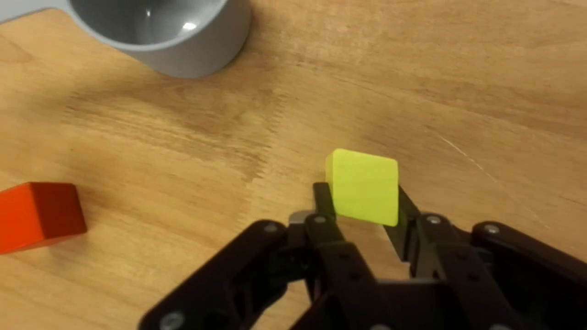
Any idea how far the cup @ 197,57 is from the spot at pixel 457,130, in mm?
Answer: The direct distance between the cup @ 197,57 and the spot at pixel 457,130 works out to 149 millimetres.
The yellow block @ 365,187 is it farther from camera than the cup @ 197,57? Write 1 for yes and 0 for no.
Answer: 0
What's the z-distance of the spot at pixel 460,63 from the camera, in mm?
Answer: The picture puts the spot at pixel 460,63 at a depth of 196 millimetres.
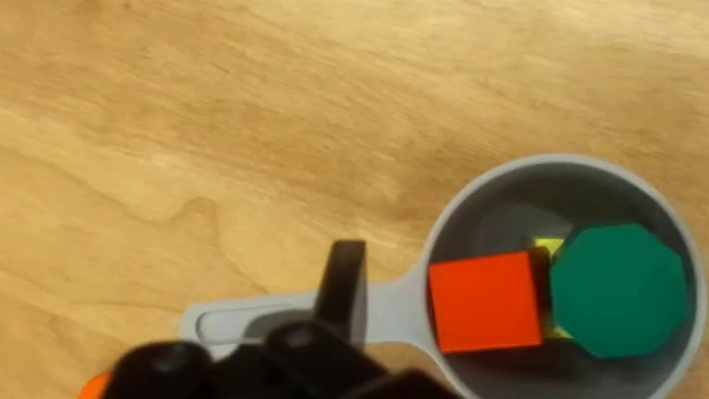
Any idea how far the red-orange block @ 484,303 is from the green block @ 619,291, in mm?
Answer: The direct distance between the red-orange block @ 484,303 and the green block @ 619,291 works out to 40 millimetres.
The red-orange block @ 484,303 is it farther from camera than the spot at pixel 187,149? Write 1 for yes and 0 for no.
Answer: 0
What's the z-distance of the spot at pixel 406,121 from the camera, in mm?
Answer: The picture puts the spot at pixel 406,121 at a depth of 285 millimetres.
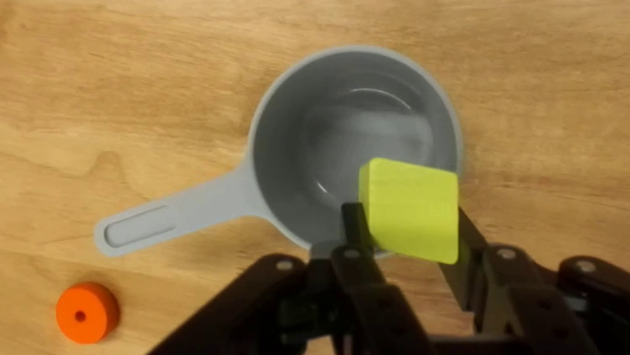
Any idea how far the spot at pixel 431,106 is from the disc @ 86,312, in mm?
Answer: The direct distance between the spot at pixel 431,106 and the disc @ 86,312 works out to 228 millimetres.
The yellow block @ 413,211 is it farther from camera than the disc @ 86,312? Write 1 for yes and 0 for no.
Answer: 0
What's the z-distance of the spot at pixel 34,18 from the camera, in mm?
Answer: The picture puts the spot at pixel 34,18 at a depth of 271 millimetres.
